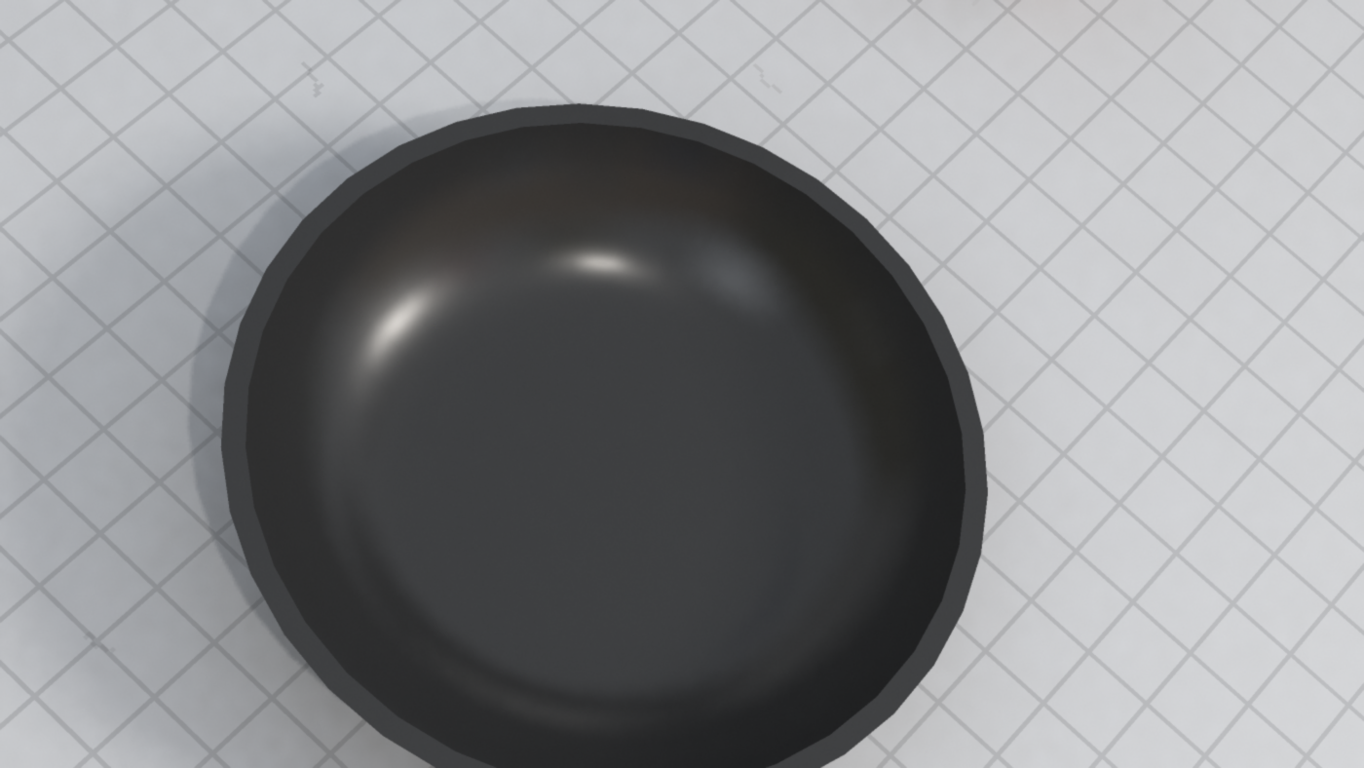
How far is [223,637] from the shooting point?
34.9cm

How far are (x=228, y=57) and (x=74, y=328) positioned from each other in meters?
0.048

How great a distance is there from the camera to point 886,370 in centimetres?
36.8

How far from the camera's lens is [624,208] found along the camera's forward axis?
0.374 m

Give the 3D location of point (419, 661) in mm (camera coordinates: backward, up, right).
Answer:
(-345, -35, -33)

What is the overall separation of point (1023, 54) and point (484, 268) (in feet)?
0.311

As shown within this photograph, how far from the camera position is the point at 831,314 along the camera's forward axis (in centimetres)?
37.2

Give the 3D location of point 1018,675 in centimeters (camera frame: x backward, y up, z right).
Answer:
(-36.9, -3.9, 4.5)

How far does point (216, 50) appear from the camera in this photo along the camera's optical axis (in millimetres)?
386

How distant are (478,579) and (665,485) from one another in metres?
0.029

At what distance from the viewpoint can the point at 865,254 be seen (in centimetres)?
36.7

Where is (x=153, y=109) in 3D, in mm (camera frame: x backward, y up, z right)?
(-380, 38, -73)

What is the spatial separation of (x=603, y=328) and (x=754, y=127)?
1.71 inches

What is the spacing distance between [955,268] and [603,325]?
0.054 m

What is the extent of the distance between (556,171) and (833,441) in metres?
0.052

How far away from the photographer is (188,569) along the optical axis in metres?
0.352

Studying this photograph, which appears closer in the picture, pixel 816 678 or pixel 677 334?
pixel 816 678

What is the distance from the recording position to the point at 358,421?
1.178 ft

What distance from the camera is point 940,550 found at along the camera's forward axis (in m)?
0.354
